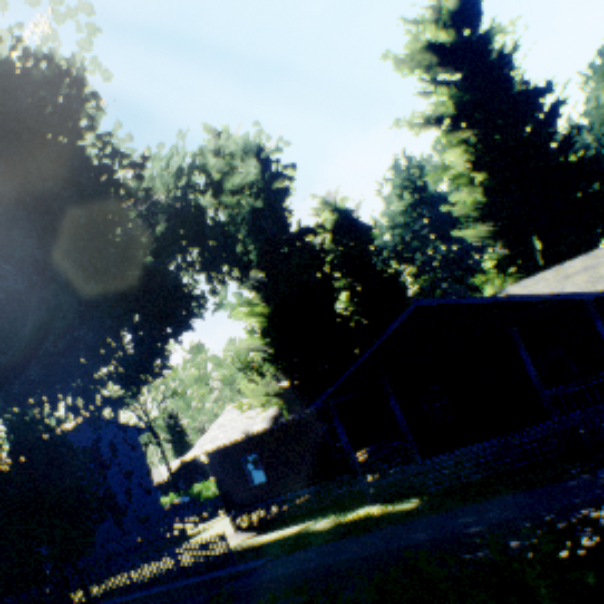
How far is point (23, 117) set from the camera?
26.0m

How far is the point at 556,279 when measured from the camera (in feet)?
112

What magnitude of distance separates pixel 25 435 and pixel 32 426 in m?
0.40

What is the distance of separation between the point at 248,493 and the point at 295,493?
109 inches

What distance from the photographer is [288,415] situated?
35027 mm

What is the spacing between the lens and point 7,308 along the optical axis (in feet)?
115

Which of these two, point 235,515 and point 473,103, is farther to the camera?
point 473,103

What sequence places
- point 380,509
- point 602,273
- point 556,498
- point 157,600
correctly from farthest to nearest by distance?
1. point 602,273
2. point 380,509
3. point 157,600
4. point 556,498

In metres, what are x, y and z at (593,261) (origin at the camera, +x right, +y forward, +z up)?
(12.16, 33.80, 1.64)

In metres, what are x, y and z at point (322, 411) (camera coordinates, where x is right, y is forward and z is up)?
(0.73, 35.25, -5.36)

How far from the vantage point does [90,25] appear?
33.7 meters

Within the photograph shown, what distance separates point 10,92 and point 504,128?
2678 cm

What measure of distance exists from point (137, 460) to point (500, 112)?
3378cm

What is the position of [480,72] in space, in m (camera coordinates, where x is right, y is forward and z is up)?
(9.59, 43.59, 12.91)

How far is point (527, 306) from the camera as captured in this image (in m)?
26.7

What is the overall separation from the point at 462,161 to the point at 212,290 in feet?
56.1

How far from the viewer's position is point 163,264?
3604cm

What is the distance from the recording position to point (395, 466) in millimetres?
30861

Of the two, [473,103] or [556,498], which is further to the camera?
[473,103]

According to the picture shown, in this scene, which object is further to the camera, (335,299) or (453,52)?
(453,52)

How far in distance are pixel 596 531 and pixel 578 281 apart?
92.7 feet

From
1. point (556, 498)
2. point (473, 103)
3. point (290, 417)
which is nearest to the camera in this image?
point (556, 498)

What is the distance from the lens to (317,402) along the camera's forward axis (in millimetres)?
29317
